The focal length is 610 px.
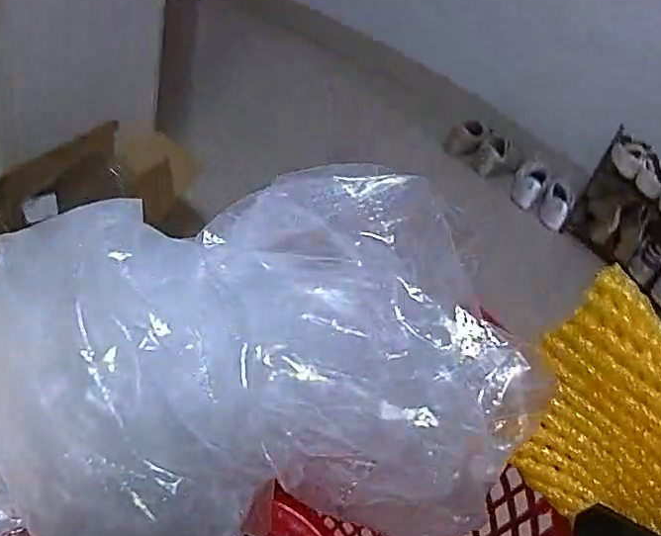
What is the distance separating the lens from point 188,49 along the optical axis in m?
1.77

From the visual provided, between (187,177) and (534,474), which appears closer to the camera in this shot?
(534,474)

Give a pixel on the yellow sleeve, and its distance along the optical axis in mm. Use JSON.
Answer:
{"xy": [625, 413], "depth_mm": 154}

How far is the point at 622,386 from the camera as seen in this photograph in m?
0.15

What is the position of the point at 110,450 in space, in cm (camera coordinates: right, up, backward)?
(-3.1, -2.6, -8.0)

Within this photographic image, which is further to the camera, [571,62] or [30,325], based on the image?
[571,62]

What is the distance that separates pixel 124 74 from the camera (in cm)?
92.2

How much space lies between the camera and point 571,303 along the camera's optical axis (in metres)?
1.42

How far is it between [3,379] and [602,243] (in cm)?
169.3

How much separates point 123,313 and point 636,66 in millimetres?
1770

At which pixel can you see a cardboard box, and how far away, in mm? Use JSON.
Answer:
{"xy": [92, 177], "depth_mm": 918}

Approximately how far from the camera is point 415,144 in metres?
1.69

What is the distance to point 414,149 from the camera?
5.471 ft

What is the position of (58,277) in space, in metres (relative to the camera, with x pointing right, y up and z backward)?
(-0.042, -0.001, -0.089)

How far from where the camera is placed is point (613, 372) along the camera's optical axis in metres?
0.15

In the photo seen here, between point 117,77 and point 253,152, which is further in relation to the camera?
point 253,152

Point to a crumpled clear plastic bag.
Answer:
(210, 375)

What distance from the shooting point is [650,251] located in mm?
1478

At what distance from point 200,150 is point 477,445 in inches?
54.14

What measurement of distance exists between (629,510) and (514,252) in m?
1.38
